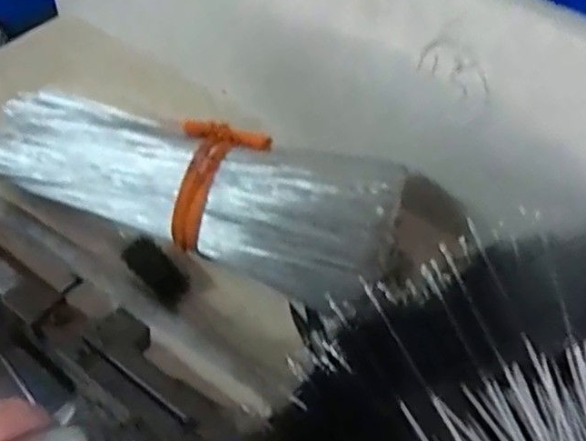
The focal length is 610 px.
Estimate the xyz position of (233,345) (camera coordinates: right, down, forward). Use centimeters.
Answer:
(-5.8, 12.1, 58.5)

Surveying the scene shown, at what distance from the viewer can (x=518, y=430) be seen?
17.58 inches

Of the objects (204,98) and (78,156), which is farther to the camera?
(204,98)

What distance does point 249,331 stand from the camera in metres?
0.590

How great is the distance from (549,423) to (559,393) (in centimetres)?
2.3

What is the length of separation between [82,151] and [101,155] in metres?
0.019

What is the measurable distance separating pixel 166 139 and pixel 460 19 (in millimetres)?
304

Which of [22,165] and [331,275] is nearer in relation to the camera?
[331,275]

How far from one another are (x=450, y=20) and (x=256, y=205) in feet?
0.771

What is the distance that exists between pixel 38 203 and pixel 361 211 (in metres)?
0.337

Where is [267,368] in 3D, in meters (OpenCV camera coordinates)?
(-0.024, 0.138, 0.567)

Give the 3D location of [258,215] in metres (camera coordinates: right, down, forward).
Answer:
(-0.033, -0.005, 0.579)

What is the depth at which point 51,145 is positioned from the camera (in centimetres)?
61.9

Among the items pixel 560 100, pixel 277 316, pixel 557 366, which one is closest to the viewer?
pixel 557 366

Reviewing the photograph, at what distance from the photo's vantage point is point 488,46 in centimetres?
53.7

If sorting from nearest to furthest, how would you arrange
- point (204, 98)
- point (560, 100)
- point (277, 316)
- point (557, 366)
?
point (557, 366) → point (560, 100) → point (277, 316) → point (204, 98)

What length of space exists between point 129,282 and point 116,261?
26 mm

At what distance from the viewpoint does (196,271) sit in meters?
0.630

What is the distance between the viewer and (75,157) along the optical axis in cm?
61.7

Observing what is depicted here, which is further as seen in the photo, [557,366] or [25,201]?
[25,201]

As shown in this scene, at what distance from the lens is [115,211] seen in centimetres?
60.9

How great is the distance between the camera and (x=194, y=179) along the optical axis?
58.7cm

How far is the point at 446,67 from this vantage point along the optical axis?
22.37 inches
